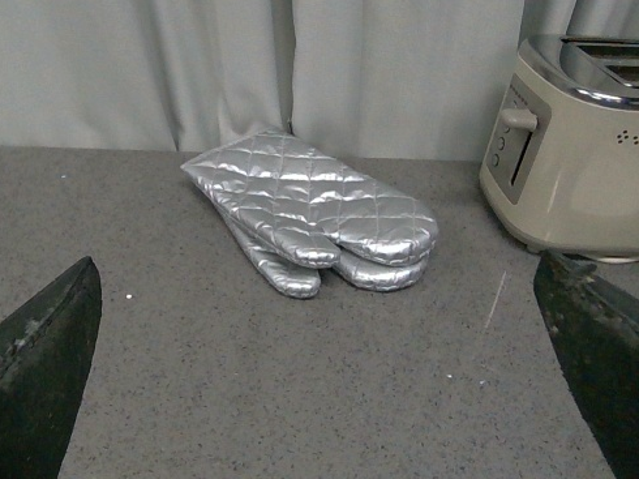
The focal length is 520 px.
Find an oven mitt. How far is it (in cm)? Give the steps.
Location: (316, 219)
Edge pixels: (185, 161), (416, 281)
Size in pixels = √((416 - 185)² + (281 - 161)²) = 260 px
True size ≈ 28.4 cm
Depth = focal length × true size / size in pixels = 520 × 28.4 / 260 = 56.8 cm
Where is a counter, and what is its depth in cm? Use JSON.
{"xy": [187, 363], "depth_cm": 41.6}
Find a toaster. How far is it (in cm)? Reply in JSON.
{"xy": [590, 146], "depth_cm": 45.5}
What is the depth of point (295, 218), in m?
0.527
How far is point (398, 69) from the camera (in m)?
0.631
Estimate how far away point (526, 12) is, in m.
0.587
